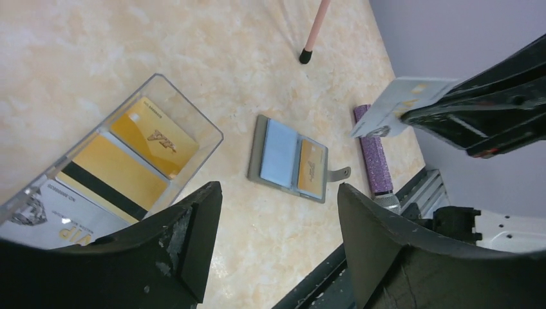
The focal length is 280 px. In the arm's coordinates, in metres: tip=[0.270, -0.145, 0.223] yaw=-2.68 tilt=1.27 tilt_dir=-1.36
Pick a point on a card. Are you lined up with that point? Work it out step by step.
Card: at (145, 129)
Going straight down, the gripper lands at: (160, 218)
Offset right in the picture ≈ -0.031 m
Offset up in the picture ≈ 0.094 m
Picture right, in the arm's axes = (cos(yaw), sin(yaw)) = (cos(-2.68), sin(-2.68)) = (-0.895, -0.445)
Picture up, in the arm's axes = (-sin(yaw), cos(yaw)) = (0.445, -0.895)
Move = offset right × picture right + offset up × picture up = -0.031 × (-0.895, -0.445) + 0.094 × (0.445, -0.895) = (0.070, -0.070) m
Target = tip + move = (0.270, -0.145) + (0.070, -0.070) = (0.340, -0.215) m
Length of the move = √(0.070² + (-0.070)²) = 0.099 m
Lined up (within 0.02 m)? 0.099 ≥ 0.02, so no
